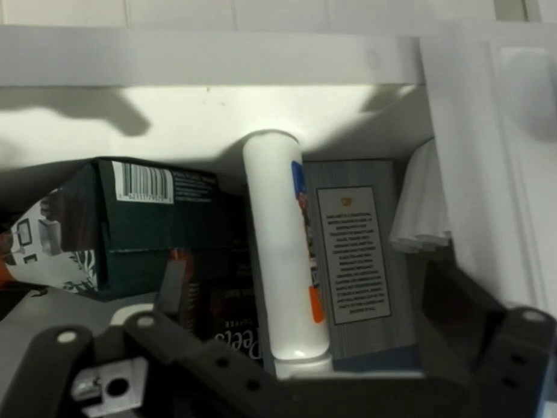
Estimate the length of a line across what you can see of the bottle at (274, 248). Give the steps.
Actual size ≈ 2.3 cm
Opposite edges: (257, 251), (307, 244)
Apparent size = sqrt((307 - 257)^2 + (251 - 244)^2) = 50 px
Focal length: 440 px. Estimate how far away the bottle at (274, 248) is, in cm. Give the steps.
Distance = focal length * actual size / apparent size = 440 * 2.3 / 50 = 20.2 cm
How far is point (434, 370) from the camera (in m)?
0.263
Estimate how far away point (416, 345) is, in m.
0.272
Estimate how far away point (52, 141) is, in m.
0.172
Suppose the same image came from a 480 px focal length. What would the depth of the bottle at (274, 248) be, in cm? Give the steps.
Distance = focal length * actual size / apparent size = 480 * 2.3 / 50 = 22.1 cm
